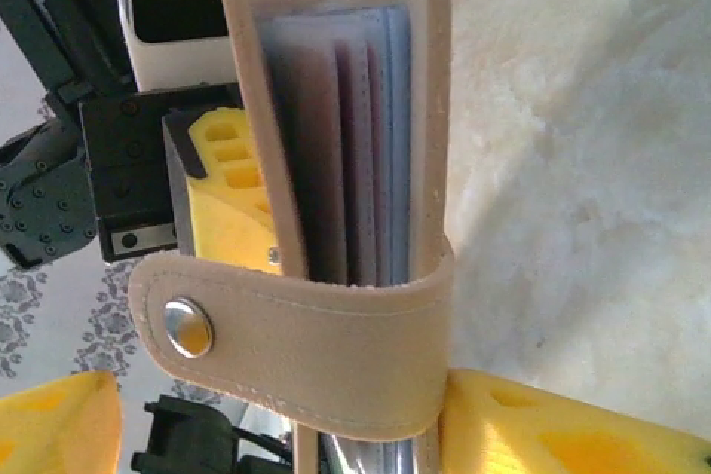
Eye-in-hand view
The three-part move needed to put the fingertips on the card holder seen at (x=348, y=360) is 0.4in right, 0.7in up and 0.4in back.
